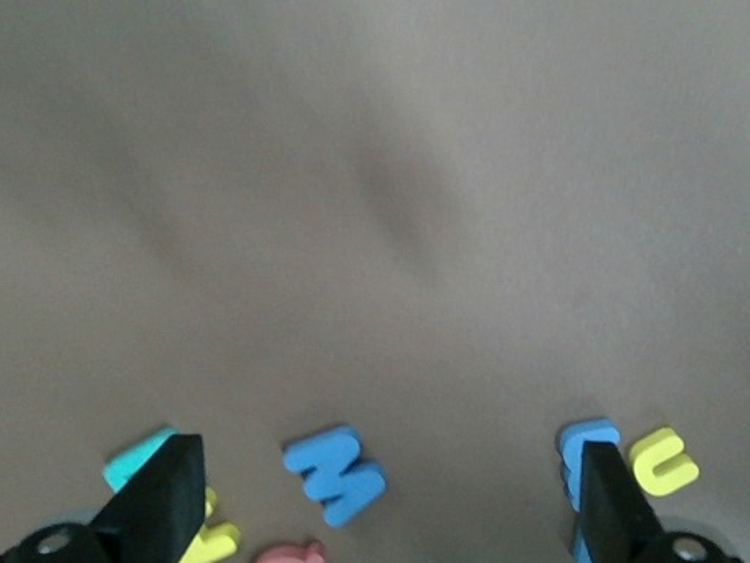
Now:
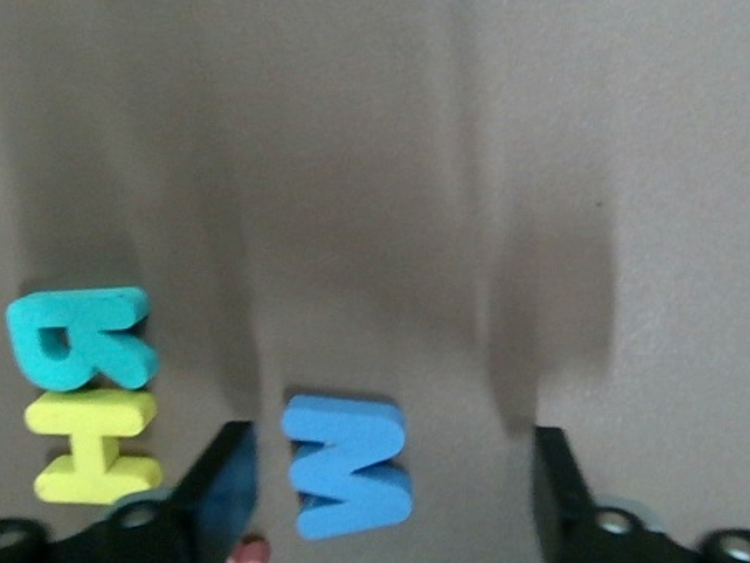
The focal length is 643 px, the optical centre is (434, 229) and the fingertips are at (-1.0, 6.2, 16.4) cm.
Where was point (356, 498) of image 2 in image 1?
[350, 489]
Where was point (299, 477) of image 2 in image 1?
[311, 492]
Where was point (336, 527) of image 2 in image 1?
[348, 512]
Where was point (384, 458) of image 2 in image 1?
[355, 457]
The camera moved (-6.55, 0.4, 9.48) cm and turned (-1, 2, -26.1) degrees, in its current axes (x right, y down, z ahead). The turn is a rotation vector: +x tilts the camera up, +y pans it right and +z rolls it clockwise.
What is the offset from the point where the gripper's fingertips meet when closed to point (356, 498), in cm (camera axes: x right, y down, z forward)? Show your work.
In image 1: (350, 489)
Lens distortion: small
Corrected for the turn = (350, 489) rotated by (1, -2, 26.1) degrees = (225, 410)
Parallax in x = 225 - 356 = -131 px
Pixels from centre = 225 - 434 = -209 px
Depth = (focal length * move right - pixels from centre * move ahead) / parallax = (643 * (-6.55) - (-209) * 9.48) / (-131) = (-4211.65 - (-1981.32)) / (-131) = -2230.33 / (-131) = 17.0 cm
Right of the camera = (x - centre x) * depth / focal length = (356 - 434) * 17.0 / 643 = -2.1 cm
Down from the camera = (y - centre y) * depth / focal length = (498 - 229) * 17.0 / 643 = 7.1 cm
Offset = (right, down, depth) - fingertips = (-2.1, 7.1, 17.0) - (-1.0, 6.2, 16.4) = (-1.1, 0.9, 0.6) cm
Is that point where the fingertips would close? yes
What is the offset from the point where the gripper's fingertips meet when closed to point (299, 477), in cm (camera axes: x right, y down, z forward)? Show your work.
In image 1: (311, 492)
Lens distortion: small
Corrected for the turn = (311, 492) rotated by (1, -2, 26.1) degrees = (188, 396)
Parallax in x = 188 - 299 = -111 px
Pixels from centre = 188 - 434 = -246 px
Depth = (focal length * move right - pixels from centre * move ahead) / parallax = (643 * (-6.55) - (-246) * 9.48) / (-111) = (-4211.65 - (-2332.08)) / (-111) = -1879.57 / (-111) = 16.9 cm
Right of the camera = (x - centre x) * depth / focal length = (299 - 434) * 16.9 / 643 = -3.5 cm
Down from the camera = (y - centre y) * depth / focal length = (477 - 229) * 16.9 / 643 = 6.5 cm
Offset = (right, down, depth) - fingertips = (-3.5, 6.5, 16.9) - (-1.0, 6.2, 16.4) = (-2.5, 0.3, 0.5) cm
Is that point where the fingertips would close? maybe
